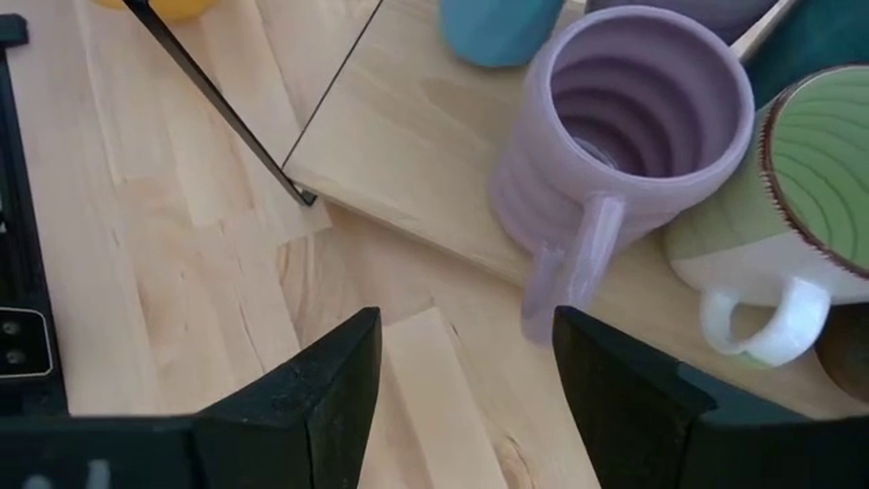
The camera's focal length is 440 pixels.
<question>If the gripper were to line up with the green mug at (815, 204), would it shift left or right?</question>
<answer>right</answer>
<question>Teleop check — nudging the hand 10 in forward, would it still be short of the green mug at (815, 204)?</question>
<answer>no</answer>
